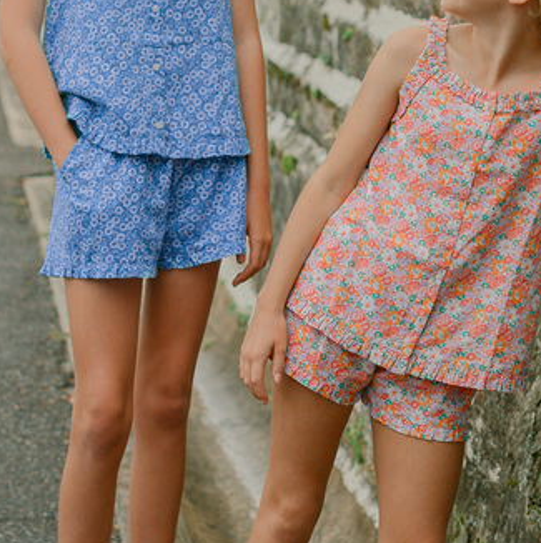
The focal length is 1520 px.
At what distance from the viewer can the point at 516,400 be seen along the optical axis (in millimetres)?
3344

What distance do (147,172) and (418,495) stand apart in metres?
0.83

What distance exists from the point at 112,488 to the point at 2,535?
1121 mm

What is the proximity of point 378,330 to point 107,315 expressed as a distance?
0.66m

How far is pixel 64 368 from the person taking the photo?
5.52 metres

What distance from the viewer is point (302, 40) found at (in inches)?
226

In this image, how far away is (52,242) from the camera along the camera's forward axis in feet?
9.94

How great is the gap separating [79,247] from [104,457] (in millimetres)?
450

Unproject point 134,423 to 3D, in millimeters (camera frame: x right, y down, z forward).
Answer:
(-285, 319, 3229)

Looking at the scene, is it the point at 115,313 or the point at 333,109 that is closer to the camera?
the point at 115,313

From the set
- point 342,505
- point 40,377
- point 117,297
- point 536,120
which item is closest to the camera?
point 536,120

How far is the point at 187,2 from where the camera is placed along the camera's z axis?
9.89 ft

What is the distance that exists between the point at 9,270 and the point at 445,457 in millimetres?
4236

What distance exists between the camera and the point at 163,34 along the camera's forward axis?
299 centimetres

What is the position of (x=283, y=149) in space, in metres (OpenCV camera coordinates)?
(0.05, -0.45, 5.66)

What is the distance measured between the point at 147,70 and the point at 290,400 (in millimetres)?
711

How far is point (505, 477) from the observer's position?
10.9 feet

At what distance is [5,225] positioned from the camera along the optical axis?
23.9 ft

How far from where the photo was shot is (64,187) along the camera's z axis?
299 cm

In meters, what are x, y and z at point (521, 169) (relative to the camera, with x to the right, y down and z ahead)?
(0.42, -0.17, 2.54)

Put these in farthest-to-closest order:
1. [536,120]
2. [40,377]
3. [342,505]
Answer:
[40,377] > [342,505] > [536,120]

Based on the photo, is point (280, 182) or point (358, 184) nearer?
point (358, 184)

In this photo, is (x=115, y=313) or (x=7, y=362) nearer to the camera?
(x=115, y=313)
